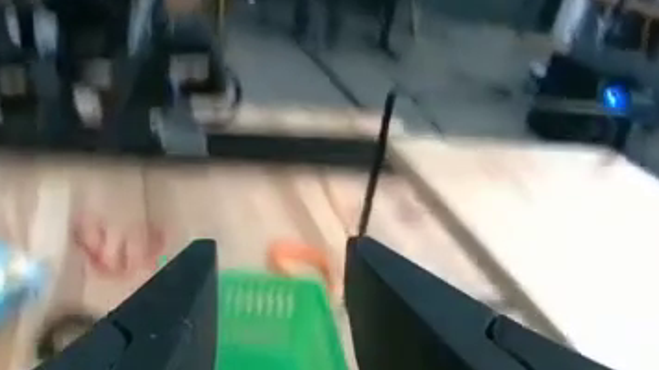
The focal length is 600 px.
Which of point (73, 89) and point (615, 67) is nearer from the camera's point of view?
point (73, 89)

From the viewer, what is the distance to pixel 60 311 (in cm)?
41.1

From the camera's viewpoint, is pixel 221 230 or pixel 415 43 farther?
pixel 415 43

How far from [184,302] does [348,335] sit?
39.9cm

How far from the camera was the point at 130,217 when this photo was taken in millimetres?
541

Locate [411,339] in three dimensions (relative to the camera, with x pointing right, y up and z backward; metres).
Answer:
(0.010, -0.020, -0.080)

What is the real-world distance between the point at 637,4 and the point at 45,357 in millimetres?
3364

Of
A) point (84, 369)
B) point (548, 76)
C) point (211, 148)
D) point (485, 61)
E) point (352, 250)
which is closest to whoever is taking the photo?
point (84, 369)

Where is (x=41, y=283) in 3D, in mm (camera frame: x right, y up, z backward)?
(-217, -75, -431)

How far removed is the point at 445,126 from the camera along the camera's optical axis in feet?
10.245

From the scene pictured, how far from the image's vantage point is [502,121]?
3.353 metres

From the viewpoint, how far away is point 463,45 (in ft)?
14.947

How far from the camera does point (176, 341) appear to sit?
2.66 inches

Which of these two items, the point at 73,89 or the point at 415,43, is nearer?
the point at 73,89

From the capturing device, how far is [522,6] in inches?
176.82

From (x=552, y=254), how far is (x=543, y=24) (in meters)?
4.626

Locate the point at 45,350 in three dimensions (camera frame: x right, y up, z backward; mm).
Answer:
(-183, -107, -369)

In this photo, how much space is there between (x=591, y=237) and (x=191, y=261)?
0.320 metres

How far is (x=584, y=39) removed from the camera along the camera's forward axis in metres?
3.438

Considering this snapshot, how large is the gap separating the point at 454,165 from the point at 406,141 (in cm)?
4.0

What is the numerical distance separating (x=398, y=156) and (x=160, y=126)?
0.338 metres

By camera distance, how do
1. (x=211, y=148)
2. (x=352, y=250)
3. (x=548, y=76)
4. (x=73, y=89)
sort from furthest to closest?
(x=548, y=76) → (x=211, y=148) → (x=73, y=89) → (x=352, y=250)

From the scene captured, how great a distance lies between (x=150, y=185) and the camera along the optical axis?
23.54 inches
